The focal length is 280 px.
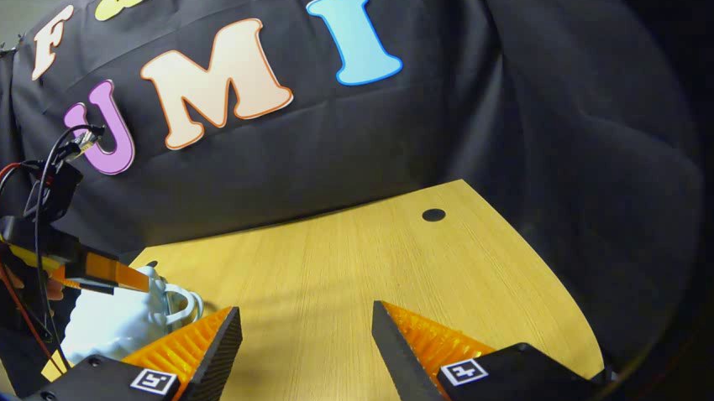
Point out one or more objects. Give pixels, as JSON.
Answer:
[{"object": "suitcase", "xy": [113, 323]}]

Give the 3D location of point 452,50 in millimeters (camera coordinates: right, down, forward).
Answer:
(287, -456, 609)

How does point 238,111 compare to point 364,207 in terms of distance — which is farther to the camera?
point 364,207

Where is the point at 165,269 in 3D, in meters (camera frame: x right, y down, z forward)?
(-0.568, 0.248, 0.650)

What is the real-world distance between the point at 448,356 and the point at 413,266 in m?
0.439

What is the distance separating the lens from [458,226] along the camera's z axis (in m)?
0.596

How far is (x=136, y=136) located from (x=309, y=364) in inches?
31.46

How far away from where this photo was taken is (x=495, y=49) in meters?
0.611

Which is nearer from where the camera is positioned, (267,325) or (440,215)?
(267,325)

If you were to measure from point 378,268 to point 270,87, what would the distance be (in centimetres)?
54.8

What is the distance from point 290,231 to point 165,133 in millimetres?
483

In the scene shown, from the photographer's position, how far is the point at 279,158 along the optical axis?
68.5cm

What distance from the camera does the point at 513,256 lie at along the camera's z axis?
1.515 feet

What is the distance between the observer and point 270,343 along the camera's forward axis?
1.303ft

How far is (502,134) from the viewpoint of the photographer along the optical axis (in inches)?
28.18

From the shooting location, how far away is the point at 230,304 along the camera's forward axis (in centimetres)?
49.6

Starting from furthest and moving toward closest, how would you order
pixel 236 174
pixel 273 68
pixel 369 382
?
pixel 236 174, pixel 273 68, pixel 369 382

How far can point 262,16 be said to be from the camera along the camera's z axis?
20.50 inches
